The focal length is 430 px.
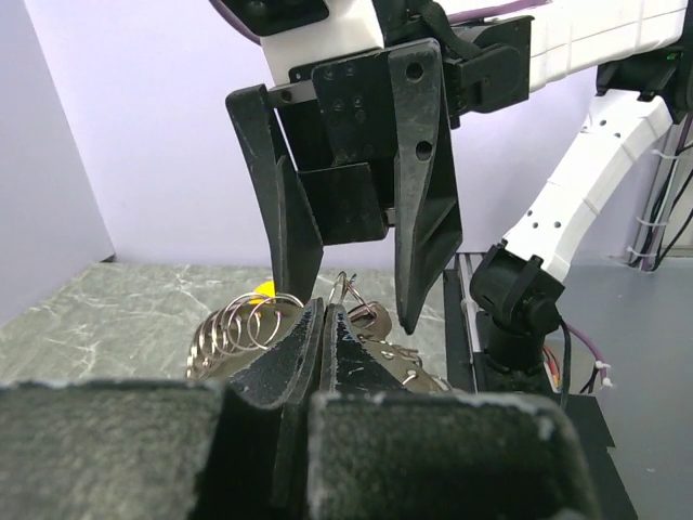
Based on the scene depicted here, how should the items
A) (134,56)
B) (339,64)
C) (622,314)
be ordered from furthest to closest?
(134,56), (622,314), (339,64)

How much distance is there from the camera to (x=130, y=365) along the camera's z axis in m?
0.58

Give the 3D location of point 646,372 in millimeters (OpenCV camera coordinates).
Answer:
(355, 129, 493)

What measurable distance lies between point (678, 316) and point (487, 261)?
0.33 meters

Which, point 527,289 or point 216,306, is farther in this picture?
point 216,306

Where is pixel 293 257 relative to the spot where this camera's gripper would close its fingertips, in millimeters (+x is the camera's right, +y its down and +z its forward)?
(-19, -20, 56)

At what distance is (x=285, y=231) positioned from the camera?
0.20 m

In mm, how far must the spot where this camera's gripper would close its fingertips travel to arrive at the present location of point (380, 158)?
100

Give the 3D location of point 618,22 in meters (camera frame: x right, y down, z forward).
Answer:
(0.219, -0.192, 0.336)

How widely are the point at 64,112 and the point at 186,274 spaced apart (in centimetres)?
37.1

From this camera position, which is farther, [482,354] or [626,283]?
[626,283]

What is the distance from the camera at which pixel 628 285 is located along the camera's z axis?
2.139ft

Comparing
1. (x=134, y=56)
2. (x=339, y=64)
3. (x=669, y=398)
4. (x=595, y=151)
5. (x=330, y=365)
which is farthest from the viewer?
(x=134, y=56)

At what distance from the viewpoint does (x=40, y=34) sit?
71.1 cm

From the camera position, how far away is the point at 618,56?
354mm

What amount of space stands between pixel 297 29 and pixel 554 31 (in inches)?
8.58

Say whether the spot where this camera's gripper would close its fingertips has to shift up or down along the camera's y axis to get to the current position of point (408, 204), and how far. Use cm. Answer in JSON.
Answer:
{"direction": "up", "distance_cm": 4.3}

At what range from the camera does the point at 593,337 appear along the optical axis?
552 millimetres

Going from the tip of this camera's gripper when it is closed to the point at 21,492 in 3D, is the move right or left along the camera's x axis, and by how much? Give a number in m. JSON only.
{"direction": "left", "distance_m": 0.016}

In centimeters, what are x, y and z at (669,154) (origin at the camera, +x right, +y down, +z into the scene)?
(46.9, -15.6, 60.5)

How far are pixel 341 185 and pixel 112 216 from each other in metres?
0.80

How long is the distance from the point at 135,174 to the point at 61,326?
1.014 feet

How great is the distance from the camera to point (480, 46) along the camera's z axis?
274mm

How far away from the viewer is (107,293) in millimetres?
753

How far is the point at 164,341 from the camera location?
0.62 meters

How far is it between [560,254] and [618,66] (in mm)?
190

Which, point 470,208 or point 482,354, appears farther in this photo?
point 470,208
